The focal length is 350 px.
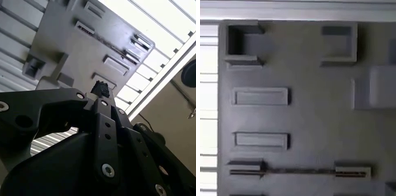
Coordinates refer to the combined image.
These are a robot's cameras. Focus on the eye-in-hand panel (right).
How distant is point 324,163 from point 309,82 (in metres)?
0.09

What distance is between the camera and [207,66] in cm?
37.3

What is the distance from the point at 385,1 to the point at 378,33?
3.6cm

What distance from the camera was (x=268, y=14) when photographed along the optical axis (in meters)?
0.37

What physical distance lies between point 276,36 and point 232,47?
0.157 feet

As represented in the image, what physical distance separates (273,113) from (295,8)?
4.45 inches

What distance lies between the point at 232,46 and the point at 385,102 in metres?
0.18

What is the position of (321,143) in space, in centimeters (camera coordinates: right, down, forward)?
(2.4, 4.7, 36.0)

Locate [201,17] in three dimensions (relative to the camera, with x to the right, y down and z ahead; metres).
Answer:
(-0.103, -0.085, 0.375)

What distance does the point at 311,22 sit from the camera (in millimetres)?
364

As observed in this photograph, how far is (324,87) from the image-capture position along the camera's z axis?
36.1cm

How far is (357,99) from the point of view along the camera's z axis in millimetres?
356

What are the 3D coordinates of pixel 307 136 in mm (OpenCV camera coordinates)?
(10, 40, 360)

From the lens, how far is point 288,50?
14.31 inches

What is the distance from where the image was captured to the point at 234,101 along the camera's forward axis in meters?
0.35

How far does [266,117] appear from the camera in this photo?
1.183ft

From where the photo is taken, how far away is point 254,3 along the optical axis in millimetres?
374

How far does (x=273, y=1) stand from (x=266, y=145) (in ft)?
0.50
